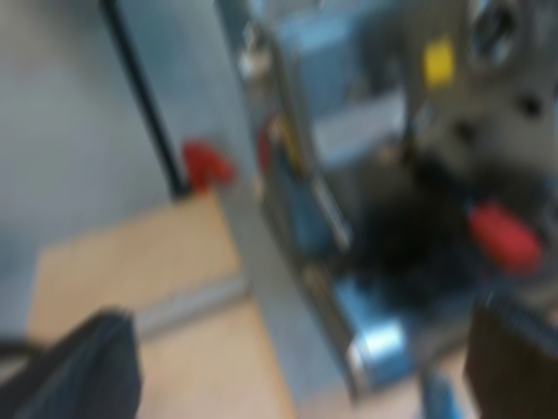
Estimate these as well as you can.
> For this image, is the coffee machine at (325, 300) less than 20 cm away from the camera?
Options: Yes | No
No
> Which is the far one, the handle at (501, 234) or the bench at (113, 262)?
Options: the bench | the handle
the bench
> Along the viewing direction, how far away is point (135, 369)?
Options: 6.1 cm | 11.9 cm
11.9 cm
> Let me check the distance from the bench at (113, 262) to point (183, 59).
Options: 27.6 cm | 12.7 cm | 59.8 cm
59.8 cm
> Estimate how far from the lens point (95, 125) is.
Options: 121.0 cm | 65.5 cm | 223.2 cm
121.0 cm
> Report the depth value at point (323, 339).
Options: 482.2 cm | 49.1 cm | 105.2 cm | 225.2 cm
49.1 cm
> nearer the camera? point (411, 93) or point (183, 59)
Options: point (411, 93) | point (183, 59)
point (411, 93)
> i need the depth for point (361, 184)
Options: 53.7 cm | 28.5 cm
53.7 cm
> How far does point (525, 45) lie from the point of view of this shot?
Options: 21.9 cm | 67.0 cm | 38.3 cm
38.3 cm
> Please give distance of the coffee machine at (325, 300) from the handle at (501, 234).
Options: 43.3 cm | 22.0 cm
22.0 cm
